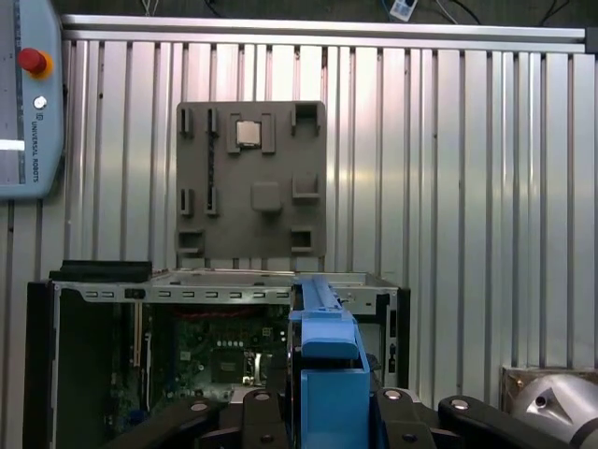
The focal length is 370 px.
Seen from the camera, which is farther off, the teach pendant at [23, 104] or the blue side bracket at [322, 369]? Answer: teach pendant
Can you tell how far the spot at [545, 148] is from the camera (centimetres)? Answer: 53.4
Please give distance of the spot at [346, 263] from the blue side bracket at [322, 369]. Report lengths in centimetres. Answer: 40.7
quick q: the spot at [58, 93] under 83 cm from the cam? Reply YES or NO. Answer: YES
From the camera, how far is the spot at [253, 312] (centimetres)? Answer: 49.7
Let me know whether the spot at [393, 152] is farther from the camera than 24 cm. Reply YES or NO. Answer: YES
